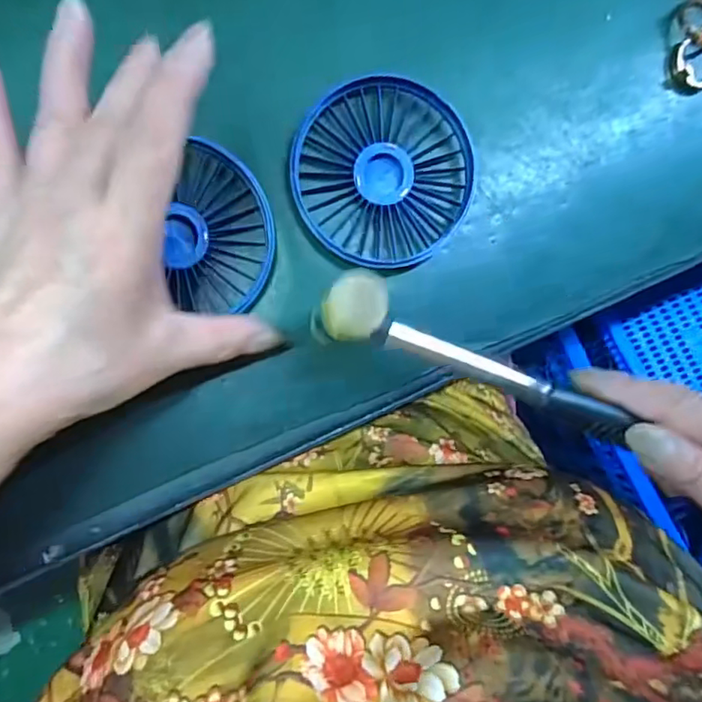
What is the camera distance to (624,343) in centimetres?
78.0

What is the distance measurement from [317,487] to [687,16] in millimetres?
306

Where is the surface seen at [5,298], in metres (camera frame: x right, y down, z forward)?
(-0.120, -0.017, 0.202)

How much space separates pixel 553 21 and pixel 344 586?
0.290 m

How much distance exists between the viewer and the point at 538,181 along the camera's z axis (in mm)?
314

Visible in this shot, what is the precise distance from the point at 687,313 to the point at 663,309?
3.0 cm

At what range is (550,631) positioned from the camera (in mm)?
192

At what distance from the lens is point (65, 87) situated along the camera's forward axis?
9.01 inches

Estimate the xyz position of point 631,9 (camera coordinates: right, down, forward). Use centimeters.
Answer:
(14.2, -17.2, 32.1)

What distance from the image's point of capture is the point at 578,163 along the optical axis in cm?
31.7

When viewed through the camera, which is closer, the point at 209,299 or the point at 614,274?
the point at 209,299

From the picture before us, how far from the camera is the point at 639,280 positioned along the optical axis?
1.071 feet

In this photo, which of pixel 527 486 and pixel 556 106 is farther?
pixel 556 106

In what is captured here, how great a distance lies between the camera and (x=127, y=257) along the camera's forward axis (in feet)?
0.695

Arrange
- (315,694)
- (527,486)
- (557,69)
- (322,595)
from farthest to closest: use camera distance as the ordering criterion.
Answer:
(557,69), (527,486), (322,595), (315,694)

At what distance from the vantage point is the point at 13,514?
260mm

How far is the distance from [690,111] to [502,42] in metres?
0.108

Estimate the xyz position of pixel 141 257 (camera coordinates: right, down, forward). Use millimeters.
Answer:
(-77, -32, 216)

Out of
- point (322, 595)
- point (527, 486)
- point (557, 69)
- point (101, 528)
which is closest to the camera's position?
point (322, 595)

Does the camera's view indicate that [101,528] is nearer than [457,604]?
No

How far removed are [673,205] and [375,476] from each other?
217 mm

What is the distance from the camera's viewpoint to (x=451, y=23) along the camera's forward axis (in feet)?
0.986
